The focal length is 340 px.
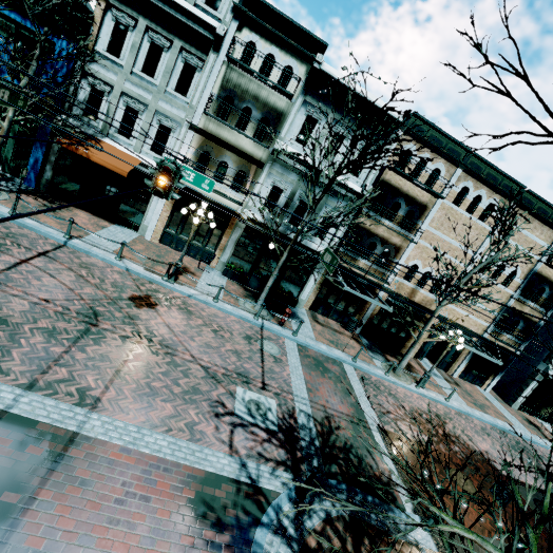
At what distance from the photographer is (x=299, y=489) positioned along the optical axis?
767cm

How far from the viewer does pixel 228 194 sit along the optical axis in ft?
59.5

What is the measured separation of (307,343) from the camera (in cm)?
1566

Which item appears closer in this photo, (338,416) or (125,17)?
(338,416)

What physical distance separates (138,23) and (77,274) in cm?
1180

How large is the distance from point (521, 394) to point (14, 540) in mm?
26972

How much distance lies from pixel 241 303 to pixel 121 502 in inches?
423

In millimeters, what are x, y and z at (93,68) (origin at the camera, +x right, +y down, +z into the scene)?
(-8189, -9341, 16019)

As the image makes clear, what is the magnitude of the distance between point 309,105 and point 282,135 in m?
1.96

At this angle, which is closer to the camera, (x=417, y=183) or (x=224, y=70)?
(x=224, y=70)

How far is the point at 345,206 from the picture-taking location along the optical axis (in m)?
14.8

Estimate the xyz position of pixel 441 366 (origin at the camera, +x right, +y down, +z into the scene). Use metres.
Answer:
(11.34, 6.20, 22.36)

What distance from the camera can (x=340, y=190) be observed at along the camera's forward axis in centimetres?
1633

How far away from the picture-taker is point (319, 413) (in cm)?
1117

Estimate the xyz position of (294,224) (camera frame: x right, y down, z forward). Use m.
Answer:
(1.06, -2.82, 18.59)

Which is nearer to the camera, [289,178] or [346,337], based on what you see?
[289,178]

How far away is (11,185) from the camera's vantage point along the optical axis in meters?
16.1

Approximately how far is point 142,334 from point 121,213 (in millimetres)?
9678

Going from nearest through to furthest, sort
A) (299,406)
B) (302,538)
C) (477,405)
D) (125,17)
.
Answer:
(302,538) → (299,406) → (125,17) → (477,405)

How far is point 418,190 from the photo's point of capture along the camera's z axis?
18.5 m

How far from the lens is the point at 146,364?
9.46 meters

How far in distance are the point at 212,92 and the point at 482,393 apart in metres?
24.5

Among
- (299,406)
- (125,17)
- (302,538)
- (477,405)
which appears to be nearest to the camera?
(302,538)
